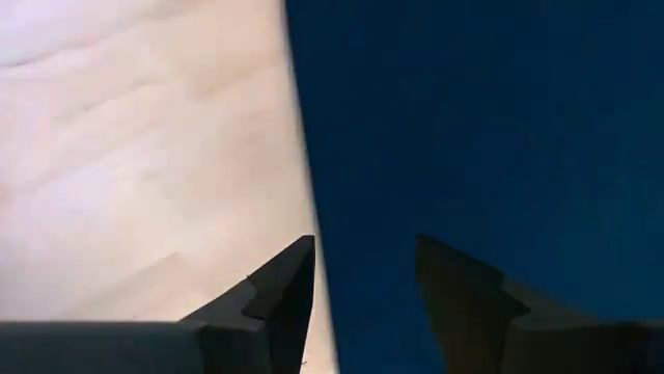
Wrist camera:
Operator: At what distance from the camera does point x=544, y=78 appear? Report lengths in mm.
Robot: 155 mm
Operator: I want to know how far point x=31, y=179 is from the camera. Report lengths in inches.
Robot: 4.7 in
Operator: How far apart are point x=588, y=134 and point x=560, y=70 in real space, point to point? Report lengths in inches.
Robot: 1.5 in
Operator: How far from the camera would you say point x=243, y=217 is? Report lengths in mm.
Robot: 141 mm
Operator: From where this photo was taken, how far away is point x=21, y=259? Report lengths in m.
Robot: 0.127 m
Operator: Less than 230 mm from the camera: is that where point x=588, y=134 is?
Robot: yes
